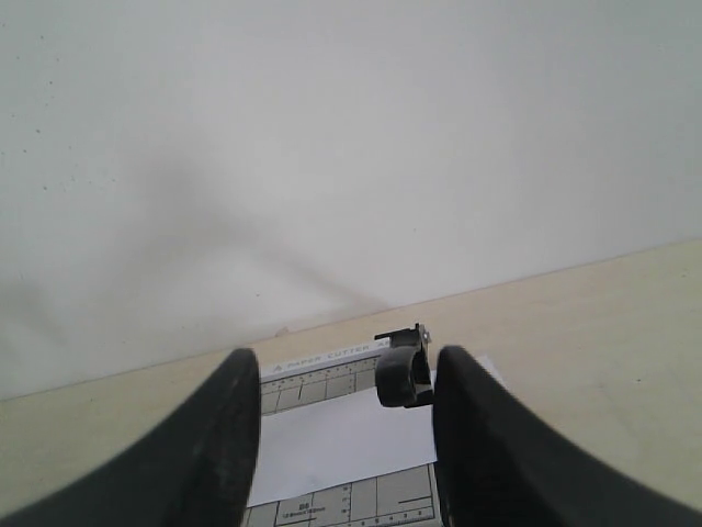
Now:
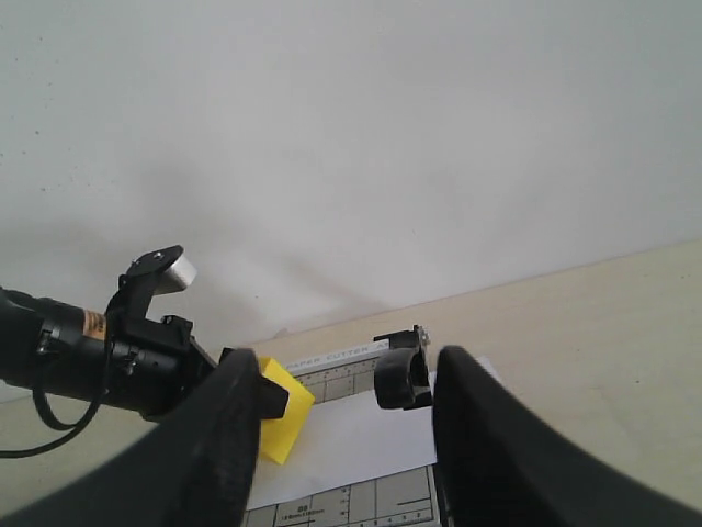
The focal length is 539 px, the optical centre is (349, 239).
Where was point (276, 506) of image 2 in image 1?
[278, 503]
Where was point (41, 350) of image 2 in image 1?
moved
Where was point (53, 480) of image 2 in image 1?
[54, 478]
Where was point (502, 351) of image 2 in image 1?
[503, 350]
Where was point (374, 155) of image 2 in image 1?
[375, 153]
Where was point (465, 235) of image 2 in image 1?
[466, 233]
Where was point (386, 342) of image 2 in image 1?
[387, 340]
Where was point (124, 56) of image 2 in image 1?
[124, 54]
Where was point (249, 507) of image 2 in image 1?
[250, 504]
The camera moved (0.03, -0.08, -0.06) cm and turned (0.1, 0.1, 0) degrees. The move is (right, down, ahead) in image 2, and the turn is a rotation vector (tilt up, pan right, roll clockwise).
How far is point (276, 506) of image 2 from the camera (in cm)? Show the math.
Same point in image 1: (278, 503)
Lens distortion: small
With the camera's turn undone = (278, 503) rotated by (-0.1, -0.1, 0) degrees = (277, 504)
Disparity in y = 504 - 506 = -2 px, too small to triangulate
Depth: about 41.7 cm
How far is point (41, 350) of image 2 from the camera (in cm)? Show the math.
Same point in image 1: it moved, so can't triangulate
Depth: about 33.6 cm
